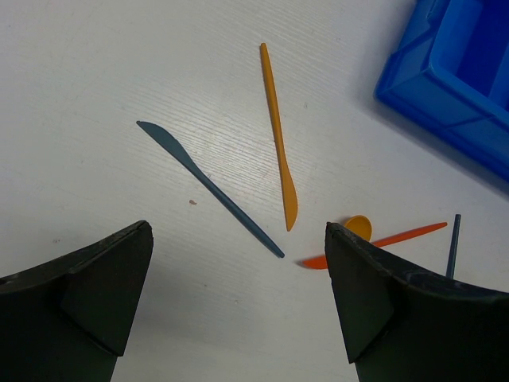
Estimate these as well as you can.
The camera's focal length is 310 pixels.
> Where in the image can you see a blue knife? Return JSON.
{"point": [211, 187]}
